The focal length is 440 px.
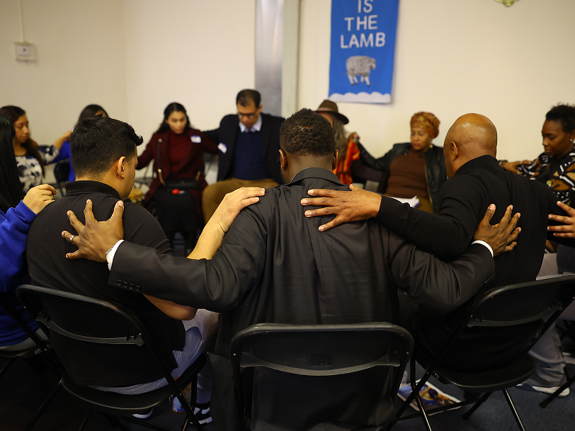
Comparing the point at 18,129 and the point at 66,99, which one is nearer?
the point at 18,129

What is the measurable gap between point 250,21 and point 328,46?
3.18 feet

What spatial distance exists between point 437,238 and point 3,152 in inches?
74.4

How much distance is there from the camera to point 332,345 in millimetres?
1245

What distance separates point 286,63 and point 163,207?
6.54ft

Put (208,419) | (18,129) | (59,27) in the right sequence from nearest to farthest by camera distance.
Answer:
1. (208,419)
2. (18,129)
3. (59,27)

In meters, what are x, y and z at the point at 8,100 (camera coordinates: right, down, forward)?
(-3.22, -1.33, 5.15)

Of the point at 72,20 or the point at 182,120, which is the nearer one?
the point at 182,120

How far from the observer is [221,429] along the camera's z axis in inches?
59.4

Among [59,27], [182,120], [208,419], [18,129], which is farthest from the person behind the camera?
[59,27]

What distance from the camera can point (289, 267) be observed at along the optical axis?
1.39 meters

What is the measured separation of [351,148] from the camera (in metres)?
4.22

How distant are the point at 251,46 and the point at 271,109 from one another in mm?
793

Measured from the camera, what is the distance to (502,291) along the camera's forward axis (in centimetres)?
145

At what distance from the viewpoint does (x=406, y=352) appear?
130 cm

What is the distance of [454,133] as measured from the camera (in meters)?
1.97

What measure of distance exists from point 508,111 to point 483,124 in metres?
2.27

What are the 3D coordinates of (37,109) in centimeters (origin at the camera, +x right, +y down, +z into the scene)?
(-301, -128, 536)

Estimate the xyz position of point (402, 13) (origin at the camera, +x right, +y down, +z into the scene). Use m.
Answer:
(1.08, -1.90, 4.15)

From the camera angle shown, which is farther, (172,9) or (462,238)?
(172,9)

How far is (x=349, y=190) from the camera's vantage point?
148 centimetres

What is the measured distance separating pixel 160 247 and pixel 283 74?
11.9 feet

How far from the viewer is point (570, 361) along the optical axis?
2.75 metres
